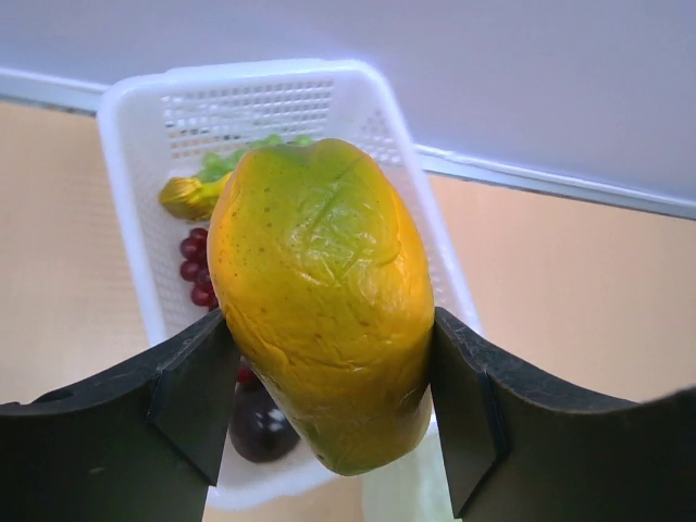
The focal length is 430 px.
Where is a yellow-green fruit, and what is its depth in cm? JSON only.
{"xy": [321, 294], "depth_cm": 10.2}
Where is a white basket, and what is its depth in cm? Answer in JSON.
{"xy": [261, 74], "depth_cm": 38.6}
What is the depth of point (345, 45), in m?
0.40
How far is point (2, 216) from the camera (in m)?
0.39
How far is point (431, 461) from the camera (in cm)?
44.3
